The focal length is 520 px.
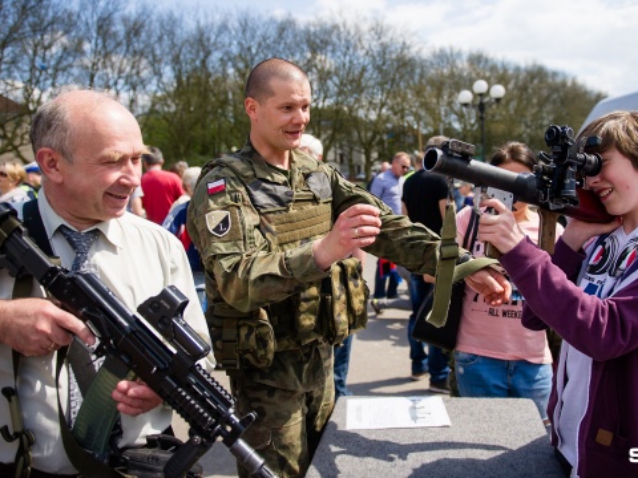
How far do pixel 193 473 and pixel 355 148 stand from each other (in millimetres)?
33548

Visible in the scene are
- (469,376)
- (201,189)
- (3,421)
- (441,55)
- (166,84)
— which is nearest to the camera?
(3,421)

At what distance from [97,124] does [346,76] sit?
30490mm

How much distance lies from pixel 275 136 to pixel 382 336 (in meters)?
4.86

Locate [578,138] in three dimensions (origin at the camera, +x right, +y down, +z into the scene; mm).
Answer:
(858, -331, 1678)

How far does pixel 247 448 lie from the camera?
145 cm

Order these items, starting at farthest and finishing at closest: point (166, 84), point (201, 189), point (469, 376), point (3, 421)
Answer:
point (166, 84) > point (469, 376) > point (201, 189) > point (3, 421)

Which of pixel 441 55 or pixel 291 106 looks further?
pixel 441 55

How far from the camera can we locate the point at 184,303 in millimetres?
1485

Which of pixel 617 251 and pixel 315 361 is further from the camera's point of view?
pixel 315 361

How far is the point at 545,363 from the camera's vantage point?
2783mm

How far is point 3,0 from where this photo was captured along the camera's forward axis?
67.7 feet

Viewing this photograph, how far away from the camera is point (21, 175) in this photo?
6.55 metres

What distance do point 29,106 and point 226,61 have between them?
1051cm

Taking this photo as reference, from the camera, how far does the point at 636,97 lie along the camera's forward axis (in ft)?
21.4

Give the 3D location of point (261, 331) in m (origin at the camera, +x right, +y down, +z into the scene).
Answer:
(-0.24, 0.38, 2.14)

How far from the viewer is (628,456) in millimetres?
1480

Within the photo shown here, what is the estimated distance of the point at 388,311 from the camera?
26.0ft

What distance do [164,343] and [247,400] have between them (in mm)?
901

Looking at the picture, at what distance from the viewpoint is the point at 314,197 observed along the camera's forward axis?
239cm

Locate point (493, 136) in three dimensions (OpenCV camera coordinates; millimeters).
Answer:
(11903, -7009, 34807)

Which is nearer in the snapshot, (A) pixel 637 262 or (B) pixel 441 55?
(A) pixel 637 262

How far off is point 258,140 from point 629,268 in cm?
158
